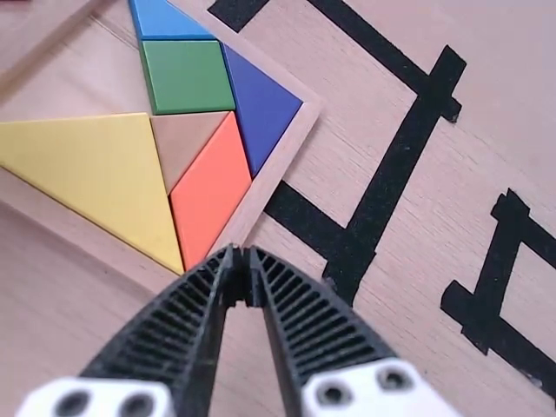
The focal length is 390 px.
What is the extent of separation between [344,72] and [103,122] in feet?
0.43

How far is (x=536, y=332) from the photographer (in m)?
0.22

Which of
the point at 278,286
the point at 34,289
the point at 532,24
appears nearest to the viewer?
the point at 278,286

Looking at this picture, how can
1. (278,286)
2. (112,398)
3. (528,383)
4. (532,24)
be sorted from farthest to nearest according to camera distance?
(532,24)
(528,383)
(278,286)
(112,398)

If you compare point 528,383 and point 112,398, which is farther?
point 528,383

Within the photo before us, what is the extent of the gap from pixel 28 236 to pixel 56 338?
0.123ft

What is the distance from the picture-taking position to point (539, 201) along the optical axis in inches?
9.73

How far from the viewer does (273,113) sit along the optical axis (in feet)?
0.61

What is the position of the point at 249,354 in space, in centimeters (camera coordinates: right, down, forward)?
(-0.9, 6.1, 16.0)

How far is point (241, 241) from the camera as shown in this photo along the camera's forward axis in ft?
0.54

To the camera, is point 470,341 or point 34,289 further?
point 470,341

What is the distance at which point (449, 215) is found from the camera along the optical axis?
8.58 inches

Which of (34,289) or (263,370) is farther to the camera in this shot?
(263,370)

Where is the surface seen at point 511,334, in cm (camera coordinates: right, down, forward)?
(12.6, 6.9, 20.9)

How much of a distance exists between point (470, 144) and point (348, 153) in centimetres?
8.7

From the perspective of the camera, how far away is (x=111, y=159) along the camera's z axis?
0.15 meters

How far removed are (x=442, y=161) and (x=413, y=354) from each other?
109 millimetres

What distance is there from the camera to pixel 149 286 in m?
0.15

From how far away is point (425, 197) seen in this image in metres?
0.22

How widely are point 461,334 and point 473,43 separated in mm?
192

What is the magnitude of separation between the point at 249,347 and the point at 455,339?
10.7 centimetres

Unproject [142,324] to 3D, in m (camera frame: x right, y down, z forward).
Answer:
(-0.031, 0.028, 0.092)

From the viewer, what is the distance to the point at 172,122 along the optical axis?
167 millimetres
